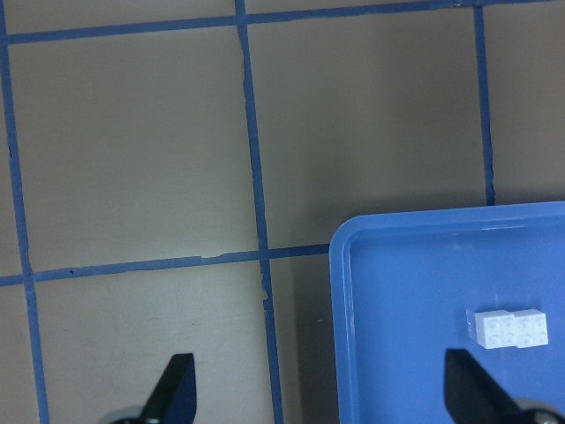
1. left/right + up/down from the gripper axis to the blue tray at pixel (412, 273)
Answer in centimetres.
Move 11.8 centimetres to the right and 3.4 centimetres down.
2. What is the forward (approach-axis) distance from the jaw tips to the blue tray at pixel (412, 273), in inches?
10.3 inches forward.
